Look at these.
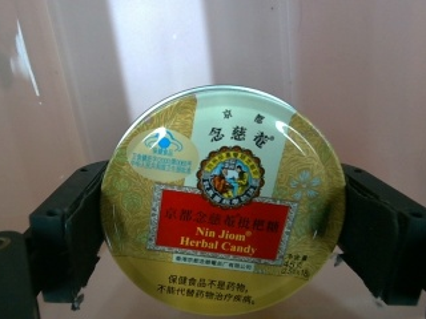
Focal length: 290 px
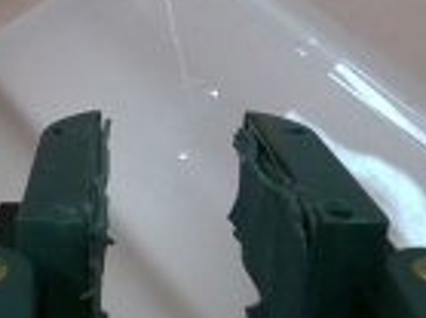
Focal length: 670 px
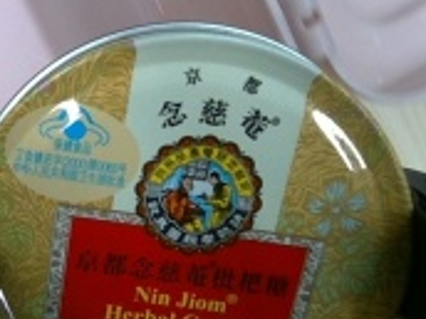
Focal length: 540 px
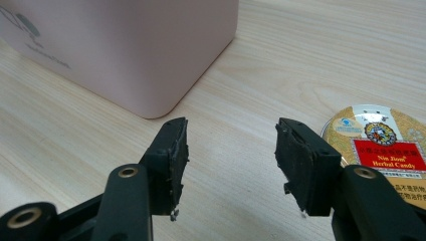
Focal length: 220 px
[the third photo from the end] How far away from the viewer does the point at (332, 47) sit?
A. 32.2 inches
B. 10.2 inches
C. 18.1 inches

B. 10.2 inches

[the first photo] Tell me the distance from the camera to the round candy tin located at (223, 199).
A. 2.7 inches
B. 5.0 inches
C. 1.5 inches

A. 2.7 inches

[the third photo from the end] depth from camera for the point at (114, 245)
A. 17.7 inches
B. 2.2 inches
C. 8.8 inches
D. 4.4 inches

C. 8.8 inches

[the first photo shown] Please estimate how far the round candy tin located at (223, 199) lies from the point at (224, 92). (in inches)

1.0 inches

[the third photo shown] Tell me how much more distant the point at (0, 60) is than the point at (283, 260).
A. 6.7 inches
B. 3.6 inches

A. 6.7 inches

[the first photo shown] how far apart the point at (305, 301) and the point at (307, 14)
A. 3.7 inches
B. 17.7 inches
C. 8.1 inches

C. 8.1 inches

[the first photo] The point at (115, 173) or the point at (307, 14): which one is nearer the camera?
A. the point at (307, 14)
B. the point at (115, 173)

B. the point at (115, 173)

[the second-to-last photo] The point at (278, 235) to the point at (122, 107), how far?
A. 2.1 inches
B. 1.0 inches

B. 1.0 inches

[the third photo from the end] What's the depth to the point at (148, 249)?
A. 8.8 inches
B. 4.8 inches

A. 8.8 inches

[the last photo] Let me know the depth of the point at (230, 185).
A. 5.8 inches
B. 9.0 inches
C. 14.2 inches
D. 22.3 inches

A. 5.8 inches

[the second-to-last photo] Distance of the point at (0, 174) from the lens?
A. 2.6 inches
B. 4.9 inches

A. 2.6 inches

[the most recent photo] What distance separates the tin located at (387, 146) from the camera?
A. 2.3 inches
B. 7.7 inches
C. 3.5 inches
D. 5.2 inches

D. 5.2 inches

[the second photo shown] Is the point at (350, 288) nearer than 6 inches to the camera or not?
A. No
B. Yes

B. Yes

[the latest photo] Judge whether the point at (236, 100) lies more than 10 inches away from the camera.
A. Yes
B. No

B. No

